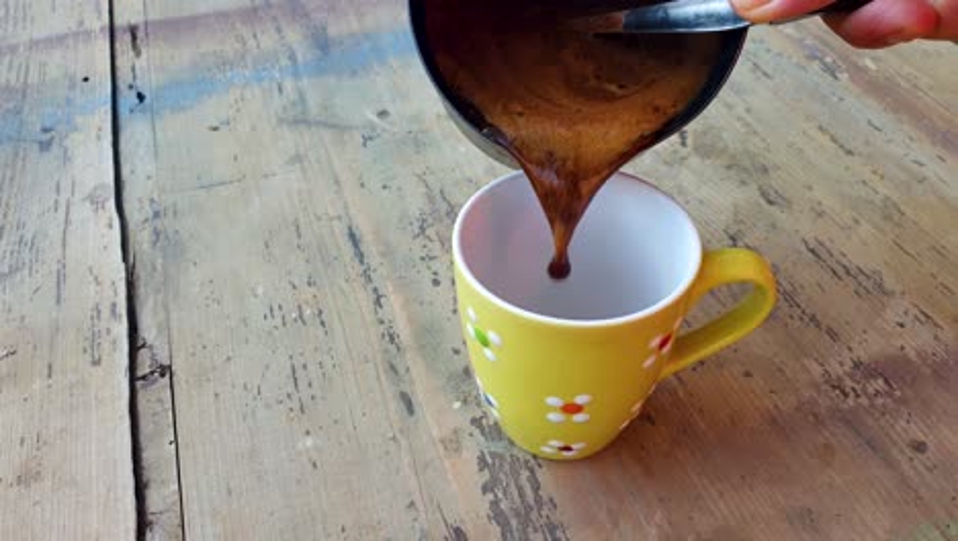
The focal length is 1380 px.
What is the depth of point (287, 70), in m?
0.652
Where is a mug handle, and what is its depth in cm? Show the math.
Position in the image: (731, 318)
Endpoints: (664, 378), (758, 255)
Apparent size = sqrt((758 - 664)^2 + (378 - 255)^2) = 155 px
Physical size ≈ 5.2 cm
Distance = focal length * physical size / apparent size = 1380 * 5.2 / 155 = 46.3 cm
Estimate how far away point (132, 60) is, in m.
0.655
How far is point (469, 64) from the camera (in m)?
0.482
